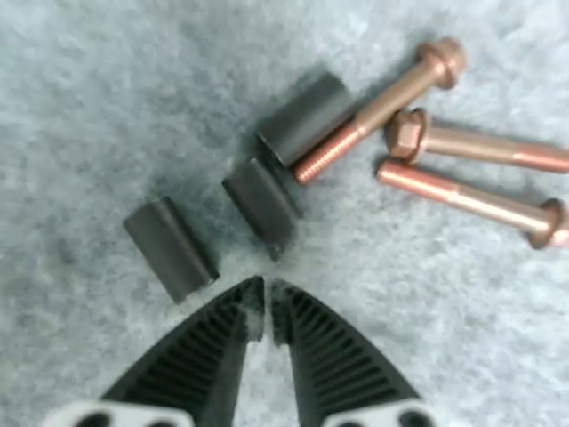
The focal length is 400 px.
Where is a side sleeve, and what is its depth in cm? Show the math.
Position in the image: (170, 248)
Edge pixels: (143, 205), (199, 289)
Span in the image = √((199 − 143)² + (289 − 205)²) = 101 px
Actual span ≈ 3.4 cm
Depth = focal length × actual span ÷ span in the image = 400 × 3.4 ÷ 101 = 13.5 cm
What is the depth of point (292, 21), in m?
0.15
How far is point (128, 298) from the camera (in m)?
0.14
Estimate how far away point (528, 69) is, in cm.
16.5
